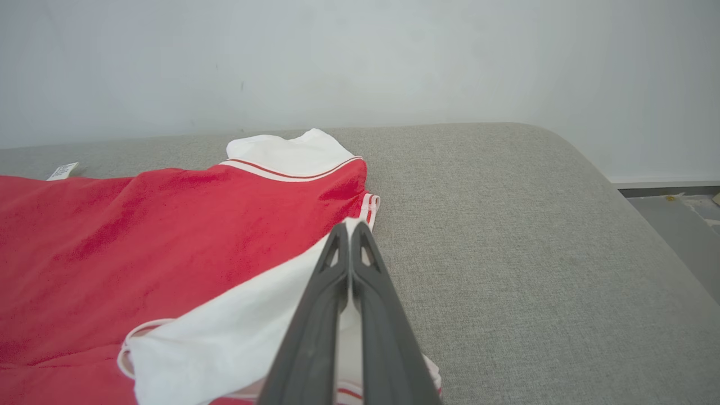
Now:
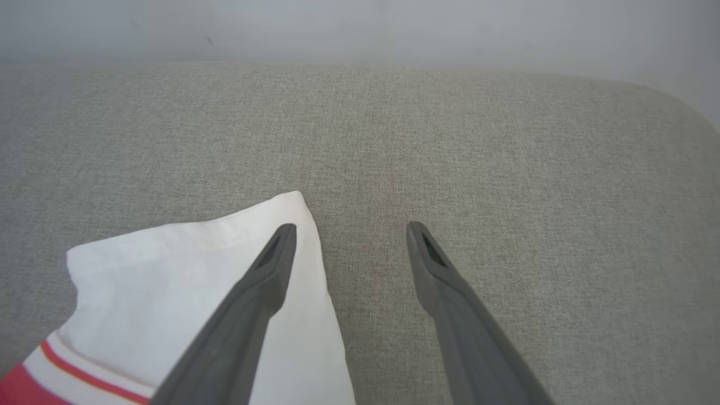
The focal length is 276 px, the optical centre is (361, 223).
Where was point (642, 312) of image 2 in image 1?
[512, 204]
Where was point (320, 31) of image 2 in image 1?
[314, 116]
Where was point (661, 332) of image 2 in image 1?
[526, 212]
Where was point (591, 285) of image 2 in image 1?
[481, 195]
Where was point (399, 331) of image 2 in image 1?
[379, 217]
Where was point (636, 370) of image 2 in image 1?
[513, 227]
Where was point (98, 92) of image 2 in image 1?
[187, 137]
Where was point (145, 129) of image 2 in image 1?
[222, 150]
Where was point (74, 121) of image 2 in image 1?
[174, 150]
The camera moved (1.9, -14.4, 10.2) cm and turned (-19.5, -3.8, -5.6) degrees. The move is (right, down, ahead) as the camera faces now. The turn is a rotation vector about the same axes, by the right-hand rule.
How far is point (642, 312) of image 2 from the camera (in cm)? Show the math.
Same point in image 1: (512, 204)
Lens distortion: too large to triangulate
Depth ~ 14.8 cm
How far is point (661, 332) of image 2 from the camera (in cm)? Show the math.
Same point in image 1: (526, 212)
Lens distortion: too large to triangulate
Depth ~ 14.5 cm
